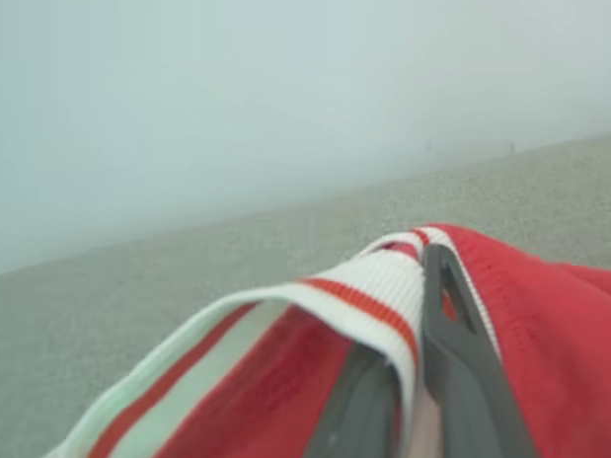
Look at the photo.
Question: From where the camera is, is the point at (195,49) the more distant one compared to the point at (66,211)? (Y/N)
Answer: N

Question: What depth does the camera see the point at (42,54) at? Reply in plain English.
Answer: 42.2cm, roughly.

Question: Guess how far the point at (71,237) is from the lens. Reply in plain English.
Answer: About 52.2cm.

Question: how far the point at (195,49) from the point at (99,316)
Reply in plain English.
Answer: ~23.3cm

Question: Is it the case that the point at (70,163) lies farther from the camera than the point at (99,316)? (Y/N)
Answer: Y

